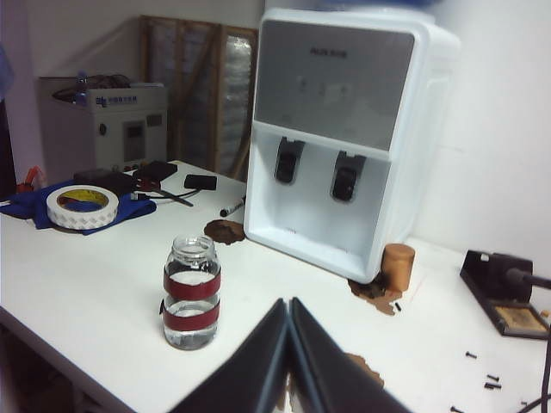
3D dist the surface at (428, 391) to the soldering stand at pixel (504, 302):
22.5 centimeters
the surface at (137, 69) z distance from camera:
233.8 centimeters
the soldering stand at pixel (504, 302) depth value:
57.8 centimeters
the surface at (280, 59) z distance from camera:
56.1 centimeters
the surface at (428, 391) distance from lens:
43.8 centimeters
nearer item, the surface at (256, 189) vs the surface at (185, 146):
The surface at (256, 189)
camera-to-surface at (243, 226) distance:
75.6 centimeters
